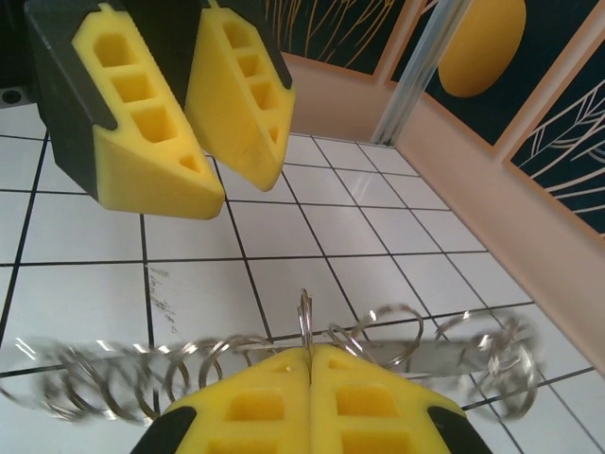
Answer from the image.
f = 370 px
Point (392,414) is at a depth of 0.066 meters.
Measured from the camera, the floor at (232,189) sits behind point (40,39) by 0.392 meters.
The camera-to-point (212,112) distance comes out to 0.143 meters.
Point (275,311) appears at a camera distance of 0.363 meters.
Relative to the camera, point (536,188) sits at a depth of 0.563 meters.
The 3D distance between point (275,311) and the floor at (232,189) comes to 0.193 meters.
